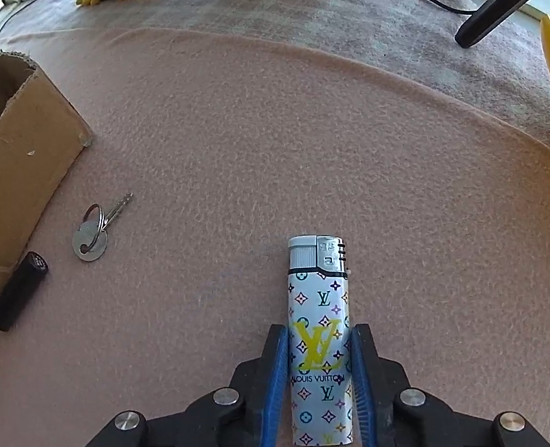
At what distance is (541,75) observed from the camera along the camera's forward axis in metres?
0.163

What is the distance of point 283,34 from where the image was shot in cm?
19.7

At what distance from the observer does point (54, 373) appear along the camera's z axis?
133 mm

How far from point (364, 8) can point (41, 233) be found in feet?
0.872

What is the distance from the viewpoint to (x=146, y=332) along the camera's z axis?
134 mm

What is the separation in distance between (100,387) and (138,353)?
30 mm

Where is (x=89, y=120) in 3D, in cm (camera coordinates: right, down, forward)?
(-12.8, -7.2, 19.2)

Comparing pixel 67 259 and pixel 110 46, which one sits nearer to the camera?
pixel 67 259

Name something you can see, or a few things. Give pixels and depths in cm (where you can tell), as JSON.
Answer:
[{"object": "black cylinder", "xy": [18, 290]}, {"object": "key", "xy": [96, 229], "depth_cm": 15.4}, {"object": "white lighter", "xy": [318, 306], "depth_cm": 11.3}]

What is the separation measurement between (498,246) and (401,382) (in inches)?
3.44

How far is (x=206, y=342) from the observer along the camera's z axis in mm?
129

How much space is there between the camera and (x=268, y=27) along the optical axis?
0.202 m

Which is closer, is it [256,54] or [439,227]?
[439,227]

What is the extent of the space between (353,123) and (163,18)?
7.93 inches

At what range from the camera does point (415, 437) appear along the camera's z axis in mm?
60

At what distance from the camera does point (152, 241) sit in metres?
0.150

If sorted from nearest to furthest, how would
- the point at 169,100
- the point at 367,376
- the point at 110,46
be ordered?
1. the point at 367,376
2. the point at 169,100
3. the point at 110,46

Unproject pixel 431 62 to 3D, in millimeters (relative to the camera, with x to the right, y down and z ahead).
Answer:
(94, -105, 174)
